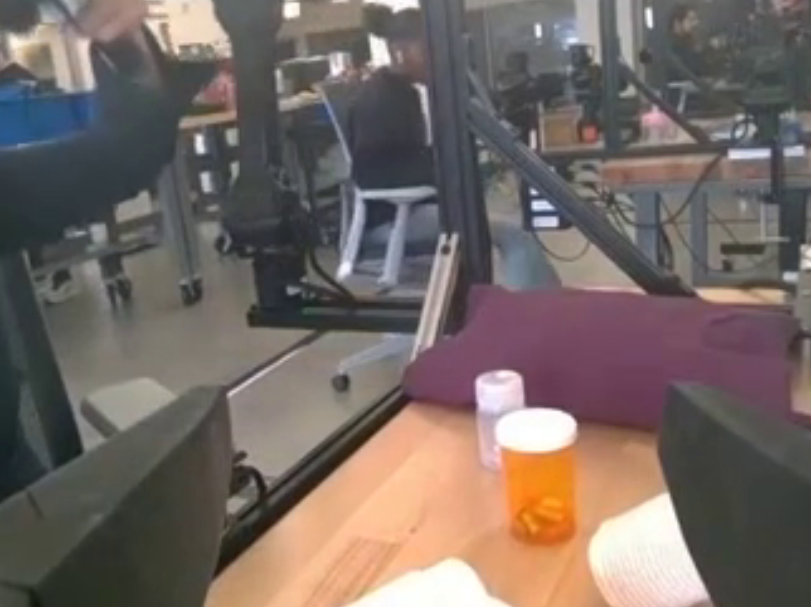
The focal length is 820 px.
For horizontal centring in the photo, must the amber vial near 540,429 travel left or right? Left
Is the white bottle near 499,386 more than 63 centimeters distant from the gripper fingertips along a straight line? No
Would 20 centimeters of travel straight ahead put the fingertips short of the amber vial near 540,429? Yes
